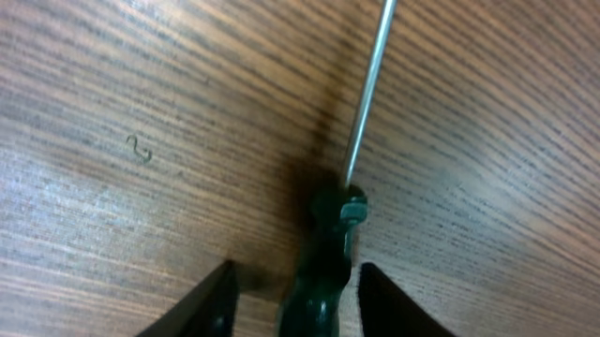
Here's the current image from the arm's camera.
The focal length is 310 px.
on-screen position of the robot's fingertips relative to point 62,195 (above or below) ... Below
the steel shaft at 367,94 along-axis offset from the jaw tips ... 11 mm
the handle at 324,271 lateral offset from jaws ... Right by 8 mm
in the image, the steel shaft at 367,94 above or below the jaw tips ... Above
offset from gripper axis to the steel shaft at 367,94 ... Right by 19 mm, up by 55 mm
